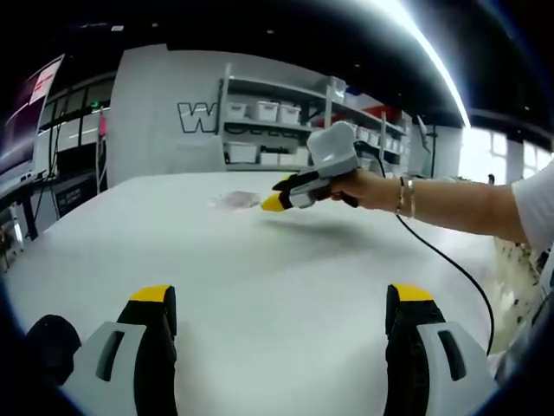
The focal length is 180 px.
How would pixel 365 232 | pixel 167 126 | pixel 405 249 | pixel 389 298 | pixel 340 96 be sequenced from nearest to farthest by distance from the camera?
pixel 389 298 < pixel 405 249 < pixel 365 232 < pixel 167 126 < pixel 340 96

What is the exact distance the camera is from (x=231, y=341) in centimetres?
10.3

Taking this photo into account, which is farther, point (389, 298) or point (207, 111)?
point (207, 111)

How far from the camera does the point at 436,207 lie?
0.19 meters

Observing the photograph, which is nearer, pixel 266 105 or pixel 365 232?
pixel 365 232

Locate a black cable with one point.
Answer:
[456,264]

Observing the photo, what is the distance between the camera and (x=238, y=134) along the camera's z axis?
2530 millimetres

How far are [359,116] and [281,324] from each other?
3657 millimetres

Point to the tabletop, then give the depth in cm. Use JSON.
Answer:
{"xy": [260, 277], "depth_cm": 18.3}

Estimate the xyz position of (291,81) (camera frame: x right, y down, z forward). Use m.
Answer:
(0.193, -2.205, 2.637)

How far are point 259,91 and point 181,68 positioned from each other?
4.205 ft

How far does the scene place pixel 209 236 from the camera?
0.865 ft

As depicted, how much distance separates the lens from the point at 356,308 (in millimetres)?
141

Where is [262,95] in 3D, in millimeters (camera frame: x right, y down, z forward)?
(-268, -1714, 2425)

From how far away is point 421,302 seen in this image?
0.223 feet

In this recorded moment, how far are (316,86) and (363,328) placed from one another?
11.630 ft

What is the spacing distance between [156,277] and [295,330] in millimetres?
150

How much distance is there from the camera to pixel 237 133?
2513 millimetres

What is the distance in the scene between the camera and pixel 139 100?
5.286 feet
